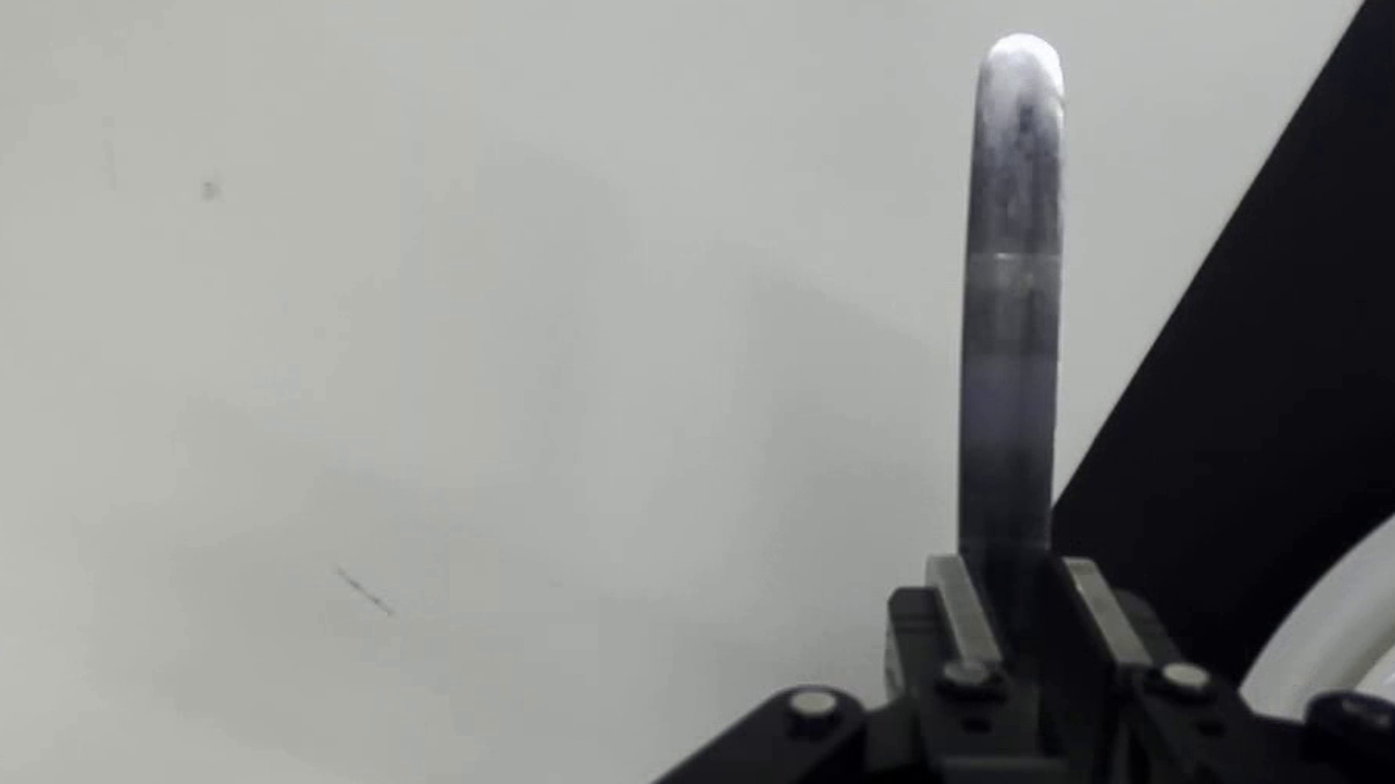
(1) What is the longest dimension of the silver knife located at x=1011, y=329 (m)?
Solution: roughly 0.079m
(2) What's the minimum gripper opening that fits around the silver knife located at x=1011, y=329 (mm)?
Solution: roughly 15mm
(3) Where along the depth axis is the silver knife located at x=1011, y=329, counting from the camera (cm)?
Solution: roughly 16.3cm
